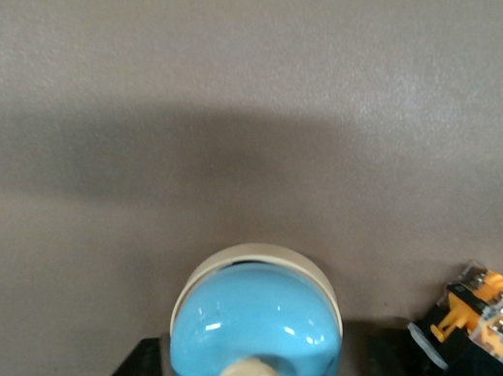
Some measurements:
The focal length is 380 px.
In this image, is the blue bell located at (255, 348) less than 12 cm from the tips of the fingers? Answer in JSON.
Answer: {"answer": true}
